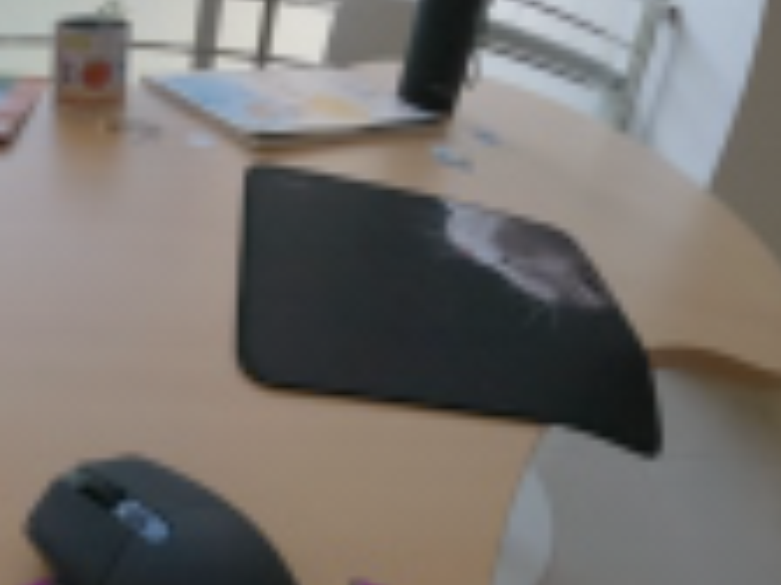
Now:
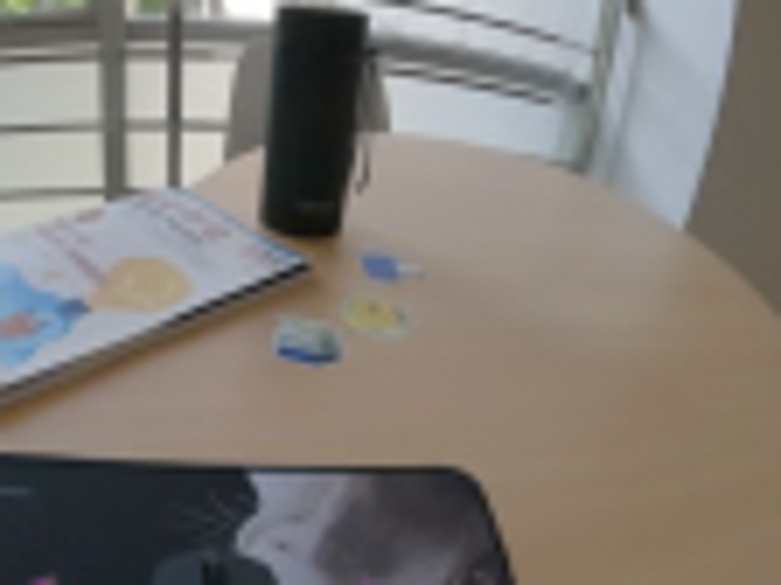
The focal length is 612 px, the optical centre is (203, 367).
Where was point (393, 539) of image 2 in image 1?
[530, 245]
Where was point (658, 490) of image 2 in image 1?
[681, 282]
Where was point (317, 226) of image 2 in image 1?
[443, 103]
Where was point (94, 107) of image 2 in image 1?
[190, 33]
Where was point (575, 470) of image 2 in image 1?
[626, 253]
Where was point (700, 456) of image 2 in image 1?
[707, 280]
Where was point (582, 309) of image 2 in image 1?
[620, 191]
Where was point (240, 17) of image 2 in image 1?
out of view
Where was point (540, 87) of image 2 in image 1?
[582, 71]
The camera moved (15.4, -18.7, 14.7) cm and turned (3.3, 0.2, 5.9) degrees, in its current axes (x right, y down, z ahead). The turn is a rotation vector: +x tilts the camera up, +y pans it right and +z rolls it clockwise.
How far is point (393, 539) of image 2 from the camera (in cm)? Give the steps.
Match in image 1: (530, 245)
Lens distortion: too large to triangulate
Depth by eye ≈ 29.3 cm
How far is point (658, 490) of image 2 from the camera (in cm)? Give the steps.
Match in image 1: (681, 282)
Lens distortion: too large to triangulate
Depth by eye ≈ 31.5 cm
